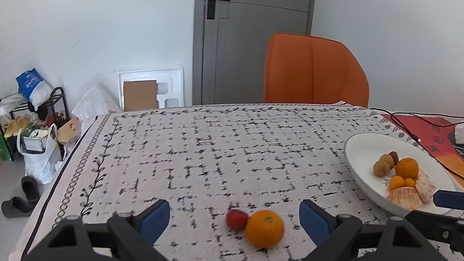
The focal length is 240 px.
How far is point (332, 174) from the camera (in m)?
0.33
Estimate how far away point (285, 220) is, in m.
0.26
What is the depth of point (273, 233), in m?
0.21
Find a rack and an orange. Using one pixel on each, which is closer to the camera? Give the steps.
Rack: pixel (57, 95), depth ≈ 135.0 cm
Orange: pixel (265, 226), depth ≈ 21.1 cm
Comparison: 21.1 < 135.0
Closer: orange
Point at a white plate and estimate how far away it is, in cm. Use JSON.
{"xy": [363, 148], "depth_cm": 35.5}
